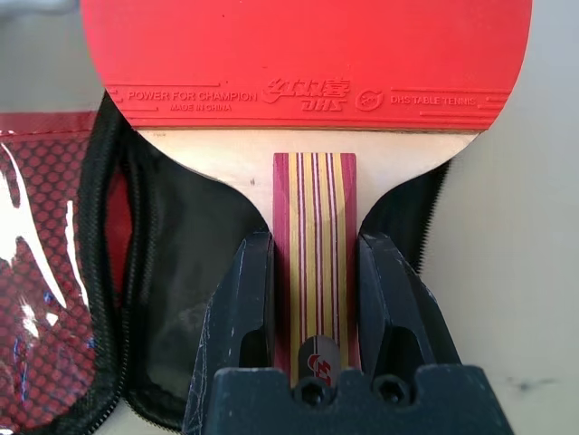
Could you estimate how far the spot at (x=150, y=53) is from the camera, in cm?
10.8 cm.
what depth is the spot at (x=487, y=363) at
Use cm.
14.9 cm.
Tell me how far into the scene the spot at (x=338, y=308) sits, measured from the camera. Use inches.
4.3 in.
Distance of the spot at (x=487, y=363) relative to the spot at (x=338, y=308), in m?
0.087 m.
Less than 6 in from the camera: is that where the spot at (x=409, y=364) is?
Yep.
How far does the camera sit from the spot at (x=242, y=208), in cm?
15.2 cm.
